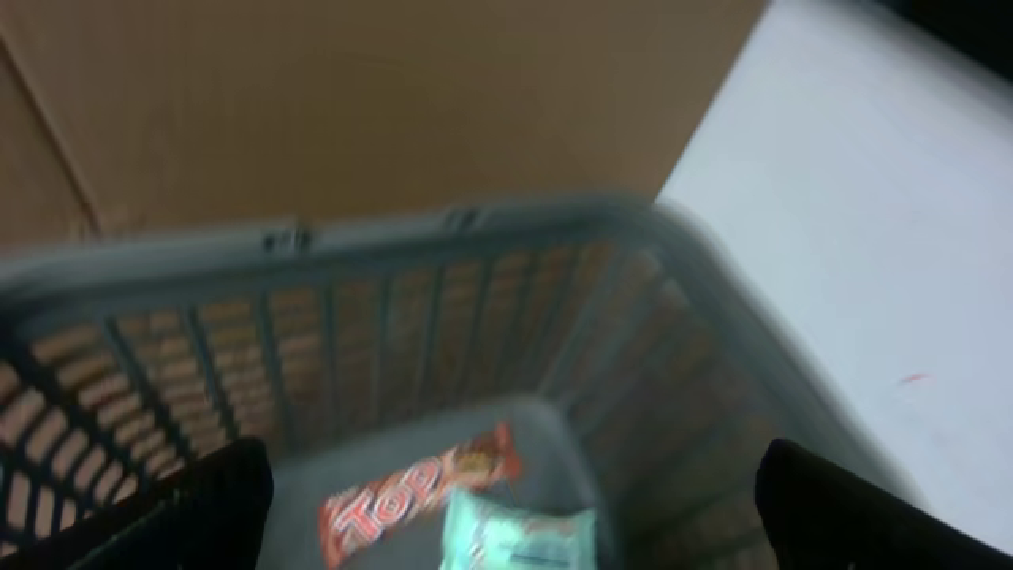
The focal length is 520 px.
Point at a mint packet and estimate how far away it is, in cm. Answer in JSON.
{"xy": [515, 535], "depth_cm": 41.9}
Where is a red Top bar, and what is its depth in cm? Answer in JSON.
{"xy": [421, 491], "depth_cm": 43.2}
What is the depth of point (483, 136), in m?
0.46
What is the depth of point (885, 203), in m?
0.46
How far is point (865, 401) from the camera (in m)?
0.51
